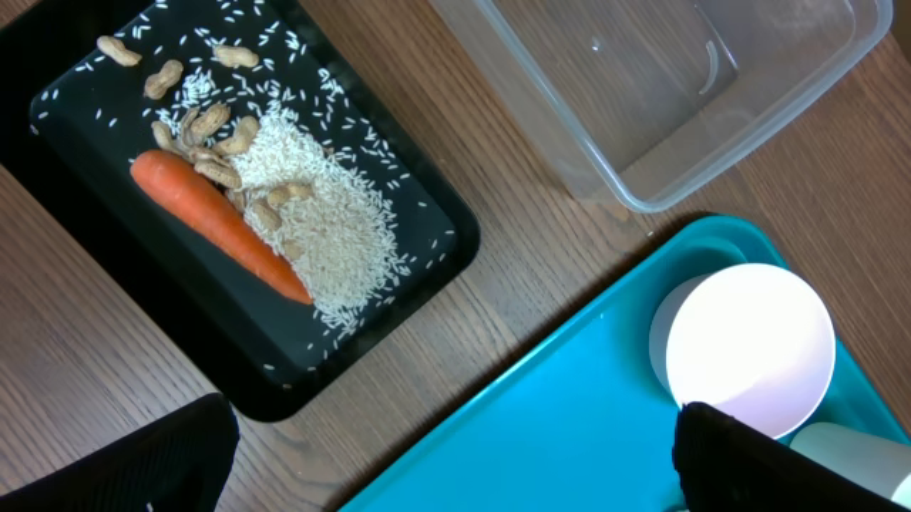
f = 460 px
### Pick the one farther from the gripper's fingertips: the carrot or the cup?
the cup

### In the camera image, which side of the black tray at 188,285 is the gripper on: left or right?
right

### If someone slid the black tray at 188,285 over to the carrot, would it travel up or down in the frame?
up

